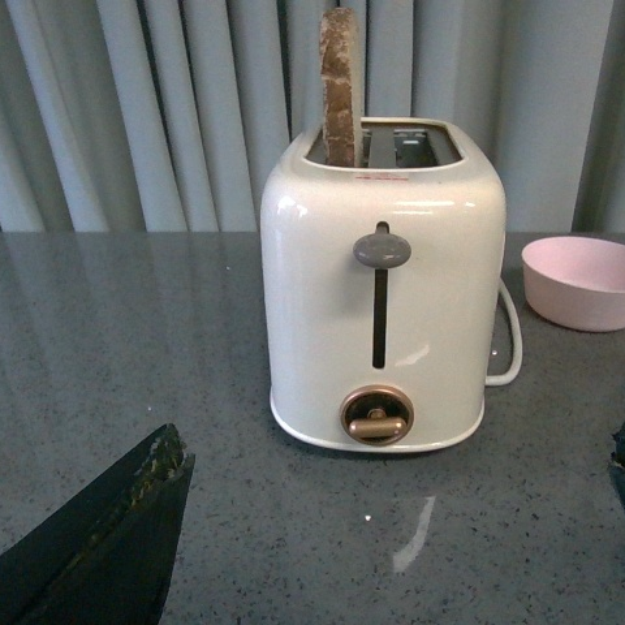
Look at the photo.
In the pointing direction, the distance still to close between the jaws and the cream toaster seen at (379, 280) is 13.8 cm.
